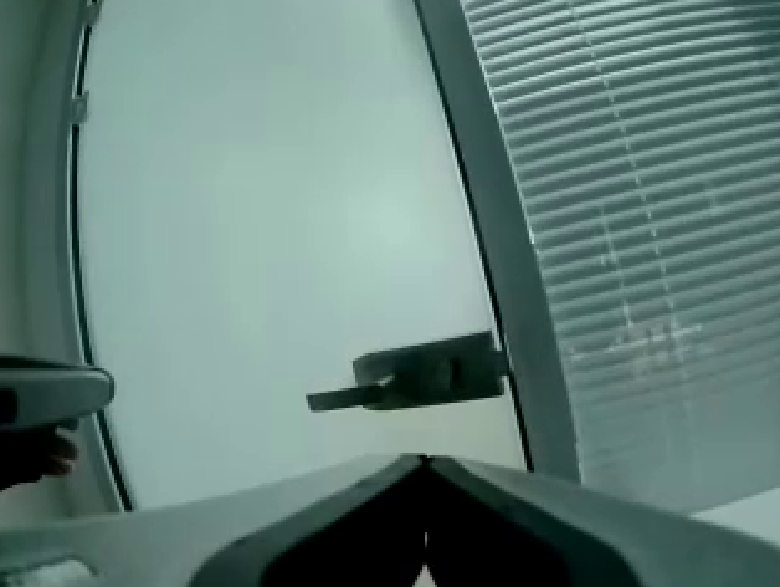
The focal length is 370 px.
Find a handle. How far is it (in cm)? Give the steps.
Location: (418, 369)
Edges: (306, 399), (504, 362)
Apparent span = sqrt((504 - 306)**2 + (399 - 362)**2) = 201 px
Actual span ~ 22.5 cm
Distance = focal length * actual span / apparent span = 370 * 22.5 / 201 = 41.4 cm
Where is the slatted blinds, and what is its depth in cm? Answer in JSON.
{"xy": [751, 125], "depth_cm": 37.4}
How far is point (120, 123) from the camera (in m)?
0.637
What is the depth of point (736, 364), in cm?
36.9
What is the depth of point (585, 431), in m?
0.409
